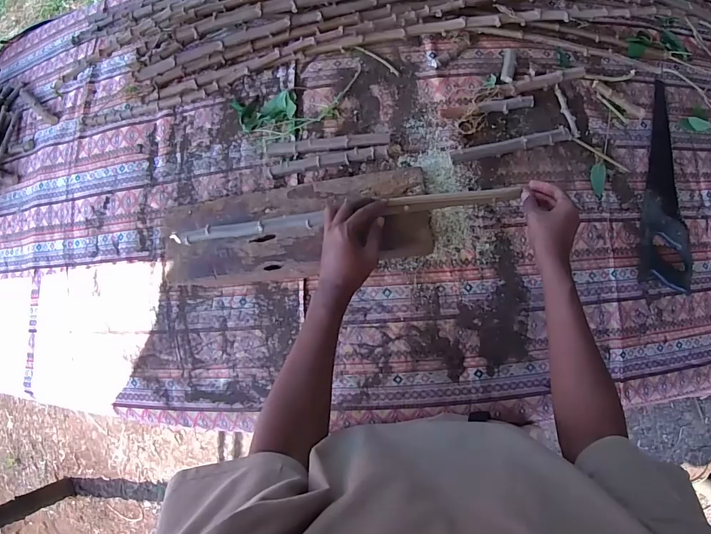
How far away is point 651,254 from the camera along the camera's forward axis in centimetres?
57.5

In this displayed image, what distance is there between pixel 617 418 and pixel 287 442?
1.090 feet

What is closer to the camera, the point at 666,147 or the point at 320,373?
the point at 320,373

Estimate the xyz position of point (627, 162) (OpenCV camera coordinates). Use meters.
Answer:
(0.434, -0.167, 0.597)

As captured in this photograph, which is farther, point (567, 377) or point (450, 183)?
point (450, 183)

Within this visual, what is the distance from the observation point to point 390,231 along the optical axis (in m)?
0.622

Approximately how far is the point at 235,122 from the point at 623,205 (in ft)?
2.108

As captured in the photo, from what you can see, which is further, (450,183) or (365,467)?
(450,183)

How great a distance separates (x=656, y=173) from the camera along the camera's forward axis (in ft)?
1.896

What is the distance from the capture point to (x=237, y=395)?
64.5cm

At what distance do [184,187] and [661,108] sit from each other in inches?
32.67

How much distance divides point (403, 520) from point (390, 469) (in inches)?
2.85

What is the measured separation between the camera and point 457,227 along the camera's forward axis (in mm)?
625

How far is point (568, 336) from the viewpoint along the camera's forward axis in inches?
17.53

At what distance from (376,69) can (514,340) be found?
474 millimetres

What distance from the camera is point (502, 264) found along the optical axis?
617 mm

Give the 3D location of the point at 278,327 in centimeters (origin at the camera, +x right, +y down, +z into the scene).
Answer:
(-11.6, 9.1, 65.2)

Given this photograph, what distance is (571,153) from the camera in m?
0.608

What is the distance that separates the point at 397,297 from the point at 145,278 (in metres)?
0.420

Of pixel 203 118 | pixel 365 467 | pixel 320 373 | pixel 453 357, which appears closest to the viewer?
pixel 365 467

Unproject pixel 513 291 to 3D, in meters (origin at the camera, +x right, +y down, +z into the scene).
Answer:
(0.227, 0.037, 0.609)

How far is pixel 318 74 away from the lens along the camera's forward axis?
673 mm

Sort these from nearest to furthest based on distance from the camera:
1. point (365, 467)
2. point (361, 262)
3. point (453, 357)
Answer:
point (365, 467), point (361, 262), point (453, 357)
